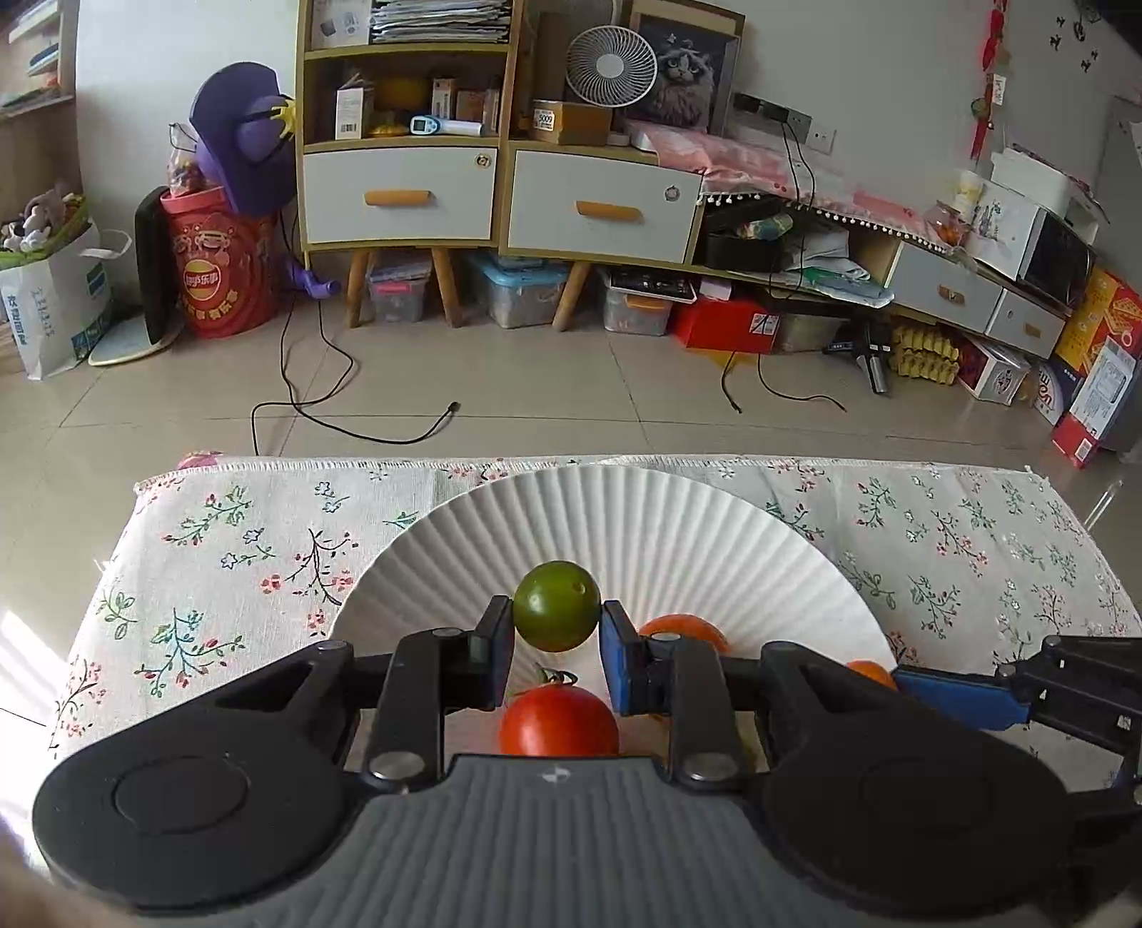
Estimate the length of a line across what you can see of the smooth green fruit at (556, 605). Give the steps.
Real span ≈ 2.6 cm
Endpoints: (556, 560), (556, 652)
Apparent span = 652 - 560 = 92 px
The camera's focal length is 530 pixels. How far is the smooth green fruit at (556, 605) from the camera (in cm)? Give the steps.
Distance from the camera = focal length · real span / apparent span = 530 · 2.6 / 92 = 15.0 cm
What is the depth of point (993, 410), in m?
1.245
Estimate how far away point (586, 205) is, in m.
0.880
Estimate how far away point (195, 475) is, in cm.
25.4
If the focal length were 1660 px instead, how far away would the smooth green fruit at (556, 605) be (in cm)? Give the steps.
Distance from the camera = focal length · real span / apparent span = 1660 · 2.6 / 92 = 46.9 cm
